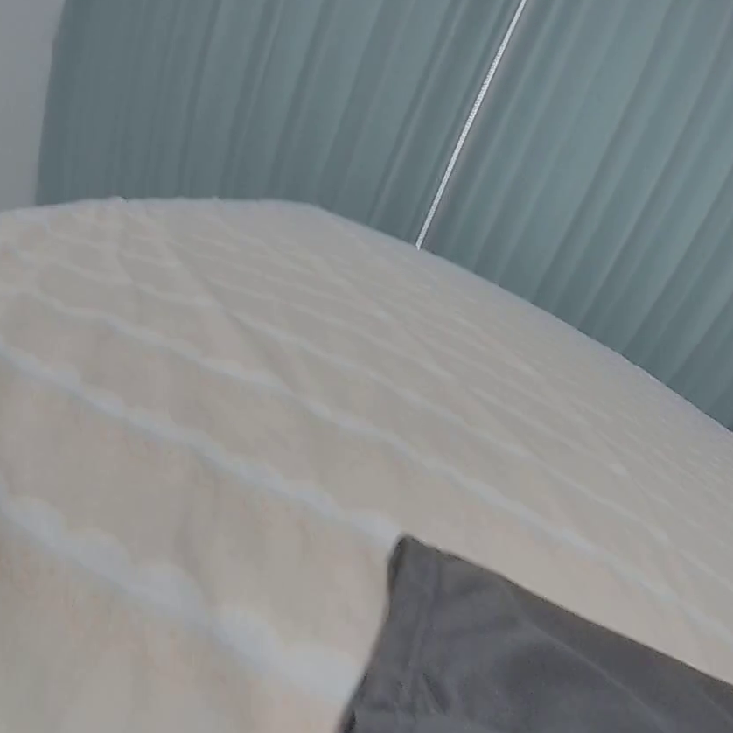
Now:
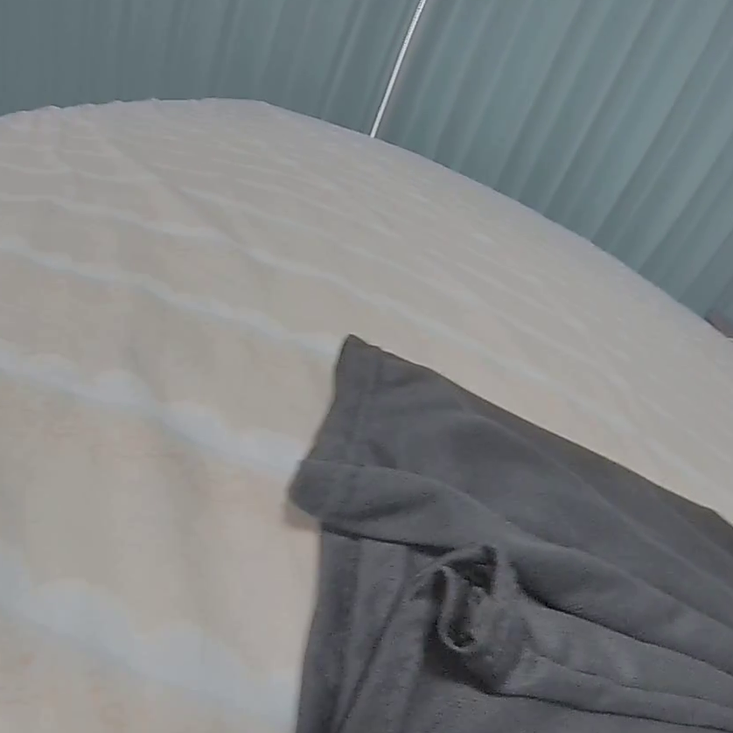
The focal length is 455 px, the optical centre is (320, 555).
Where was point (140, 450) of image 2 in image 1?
[187, 668]
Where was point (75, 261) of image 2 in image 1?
[128, 406]
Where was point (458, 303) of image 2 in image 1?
[508, 459]
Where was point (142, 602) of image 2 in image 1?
out of view
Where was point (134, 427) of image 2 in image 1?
[181, 637]
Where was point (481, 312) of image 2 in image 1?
[530, 469]
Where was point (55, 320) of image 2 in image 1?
[104, 484]
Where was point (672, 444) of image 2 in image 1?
[712, 606]
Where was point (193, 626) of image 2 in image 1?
out of view
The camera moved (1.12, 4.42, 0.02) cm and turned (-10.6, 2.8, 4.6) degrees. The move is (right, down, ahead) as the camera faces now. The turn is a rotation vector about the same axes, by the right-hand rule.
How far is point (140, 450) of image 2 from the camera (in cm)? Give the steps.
Same point in image 1: (187, 668)
Lens distortion: too large to triangulate
Estimated depth ≈ 13.2 cm
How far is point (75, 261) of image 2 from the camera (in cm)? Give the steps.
Same point in image 1: (128, 406)
Lens distortion: too large to triangulate
Estimated depth ≈ 18.3 cm
